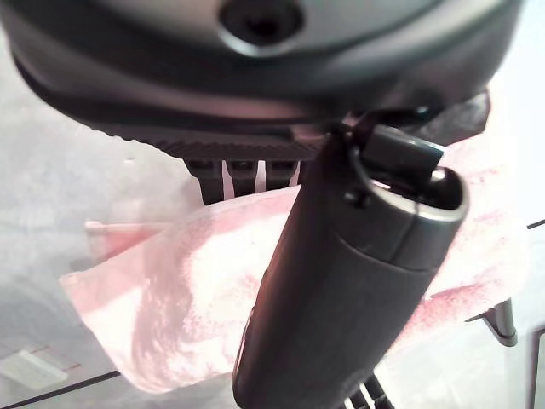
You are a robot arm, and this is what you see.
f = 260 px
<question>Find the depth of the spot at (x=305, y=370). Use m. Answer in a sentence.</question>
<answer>The spot at (x=305, y=370) appears at a camera distance of 0.069 metres.</answer>
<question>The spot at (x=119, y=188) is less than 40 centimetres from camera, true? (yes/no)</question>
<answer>Yes.</answer>
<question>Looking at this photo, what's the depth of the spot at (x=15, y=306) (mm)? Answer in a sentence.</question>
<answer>The camera sees the spot at (x=15, y=306) at a depth of 272 millimetres.</answer>
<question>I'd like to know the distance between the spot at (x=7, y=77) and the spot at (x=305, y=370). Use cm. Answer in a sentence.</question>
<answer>The 3D distance between the spot at (x=7, y=77) and the spot at (x=305, y=370) comes to 21.1 centimetres.</answer>
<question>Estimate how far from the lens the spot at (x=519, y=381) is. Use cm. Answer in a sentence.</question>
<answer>The estimated depth of the spot at (x=519, y=381) from the camera is 34.5 centimetres.</answer>
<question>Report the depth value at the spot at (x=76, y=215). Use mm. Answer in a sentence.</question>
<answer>In this image, the depth of the spot at (x=76, y=215) is roughly 196 millimetres.</answer>
